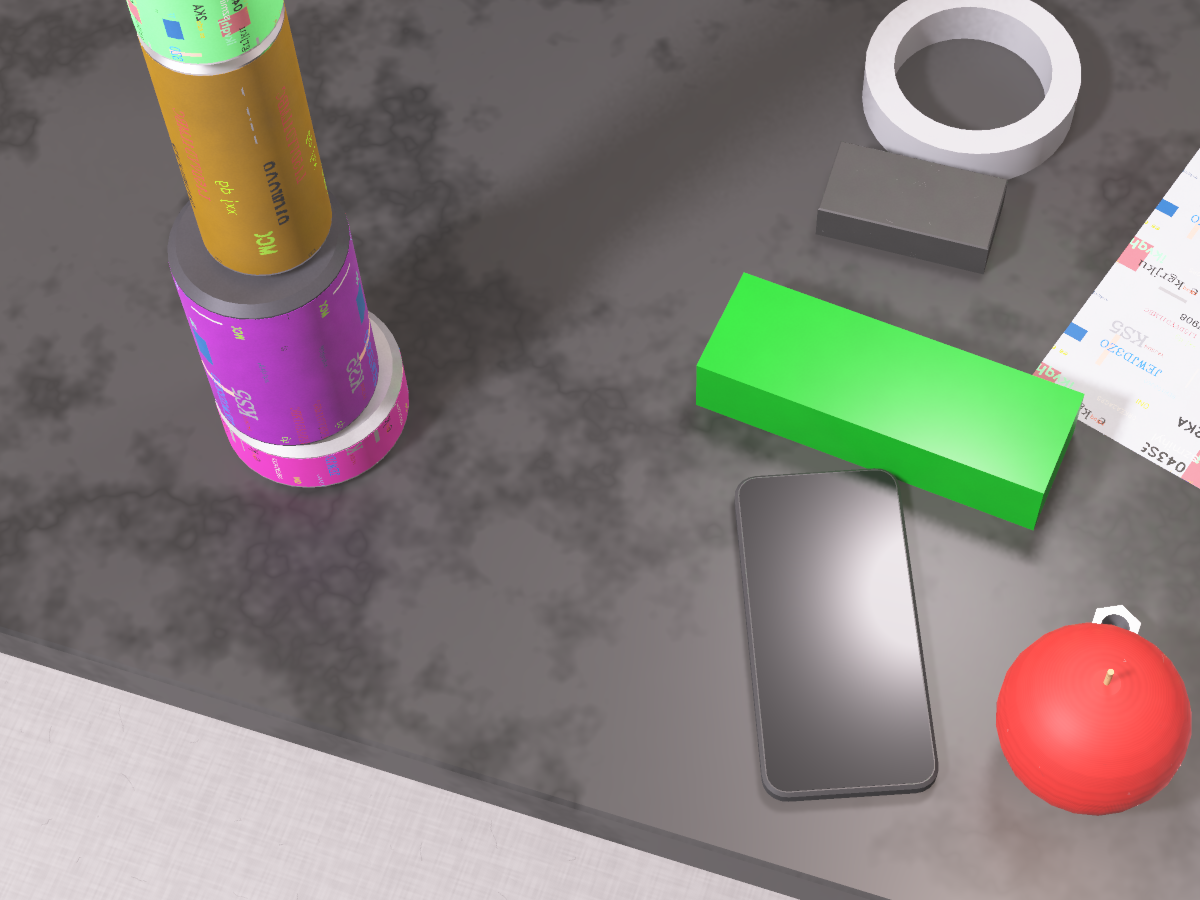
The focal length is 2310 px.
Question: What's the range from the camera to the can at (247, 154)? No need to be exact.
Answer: 33 in

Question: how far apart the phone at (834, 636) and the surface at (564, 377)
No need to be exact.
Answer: 7 in

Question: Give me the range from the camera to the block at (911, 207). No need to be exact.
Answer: 42 in

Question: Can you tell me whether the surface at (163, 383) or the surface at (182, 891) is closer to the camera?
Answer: the surface at (163, 383)

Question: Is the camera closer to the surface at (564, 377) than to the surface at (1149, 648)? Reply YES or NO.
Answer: NO

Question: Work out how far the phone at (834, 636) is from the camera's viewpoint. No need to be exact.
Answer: 39 in

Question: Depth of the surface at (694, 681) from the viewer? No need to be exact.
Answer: 39 in

